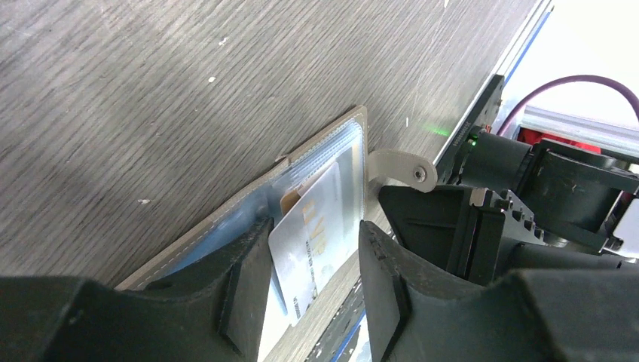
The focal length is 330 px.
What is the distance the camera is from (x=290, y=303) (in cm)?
19.0

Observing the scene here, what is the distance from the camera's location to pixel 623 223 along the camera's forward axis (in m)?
0.257

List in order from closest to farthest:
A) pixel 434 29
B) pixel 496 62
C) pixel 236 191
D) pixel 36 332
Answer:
pixel 36 332, pixel 236 191, pixel 434 29, pixel 496 62

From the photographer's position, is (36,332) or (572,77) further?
(572,77)

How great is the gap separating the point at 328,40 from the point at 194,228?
0.314 feet

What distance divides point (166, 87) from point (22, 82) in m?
0.032

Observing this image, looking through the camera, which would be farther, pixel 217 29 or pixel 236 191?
pixel 236 191

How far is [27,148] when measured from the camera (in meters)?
0.076

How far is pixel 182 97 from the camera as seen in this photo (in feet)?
0.330

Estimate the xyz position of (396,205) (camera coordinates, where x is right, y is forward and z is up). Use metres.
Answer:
(0.054, 0.227, -0.016)

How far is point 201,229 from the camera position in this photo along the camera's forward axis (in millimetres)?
125

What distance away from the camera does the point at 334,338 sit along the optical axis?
0.980ft

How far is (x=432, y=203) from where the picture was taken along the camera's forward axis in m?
0.206

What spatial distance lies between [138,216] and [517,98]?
56.2 cm

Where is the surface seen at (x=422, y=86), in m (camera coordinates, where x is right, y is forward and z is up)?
(0.074, 0.233, 0.069)

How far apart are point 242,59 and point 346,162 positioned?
0.092 m

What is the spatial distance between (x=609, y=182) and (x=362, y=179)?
0.210 m

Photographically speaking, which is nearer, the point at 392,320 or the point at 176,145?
the point at 392,320

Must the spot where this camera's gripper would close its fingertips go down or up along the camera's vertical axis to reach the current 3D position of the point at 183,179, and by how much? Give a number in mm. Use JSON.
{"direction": "up", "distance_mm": 19}

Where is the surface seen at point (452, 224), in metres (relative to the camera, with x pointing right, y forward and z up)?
(0.079, 0.192, -0.024)

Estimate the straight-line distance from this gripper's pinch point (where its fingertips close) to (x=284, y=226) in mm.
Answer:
18

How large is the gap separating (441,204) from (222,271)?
157 mm

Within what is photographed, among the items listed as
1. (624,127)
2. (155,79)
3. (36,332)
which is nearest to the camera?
(36,332)

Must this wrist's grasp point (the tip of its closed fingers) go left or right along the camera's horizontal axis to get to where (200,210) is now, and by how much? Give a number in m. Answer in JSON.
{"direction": "left", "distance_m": 0.042}

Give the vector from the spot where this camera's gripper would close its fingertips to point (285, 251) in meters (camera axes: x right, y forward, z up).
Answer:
(-0.015, 0.018, -0.017)

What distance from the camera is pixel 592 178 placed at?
263 millimetres

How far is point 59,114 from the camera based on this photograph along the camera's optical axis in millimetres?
78
